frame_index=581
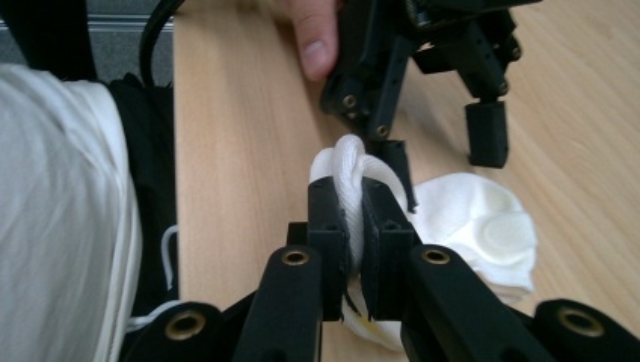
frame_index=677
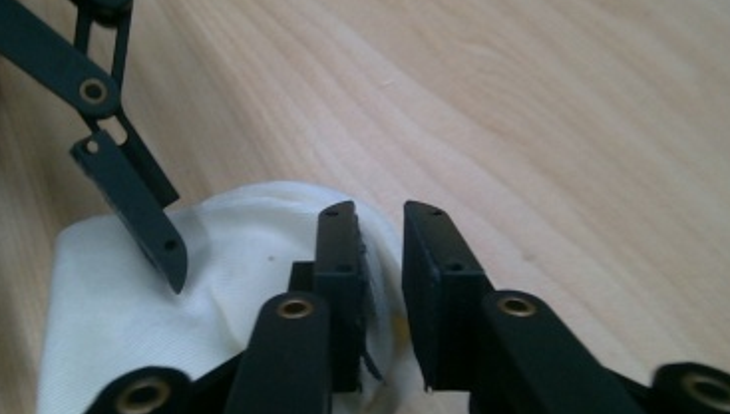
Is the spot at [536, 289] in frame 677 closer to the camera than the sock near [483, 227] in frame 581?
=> Yes.
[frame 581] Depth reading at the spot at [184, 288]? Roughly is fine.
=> ~0.15 m.
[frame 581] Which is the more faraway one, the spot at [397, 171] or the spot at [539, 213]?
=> The spot at [539, 213].
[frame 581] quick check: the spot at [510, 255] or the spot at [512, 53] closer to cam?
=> The spot at [510, 255].
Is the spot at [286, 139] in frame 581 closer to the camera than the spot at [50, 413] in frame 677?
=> No.
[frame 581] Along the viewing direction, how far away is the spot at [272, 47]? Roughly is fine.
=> ~0.24 m.
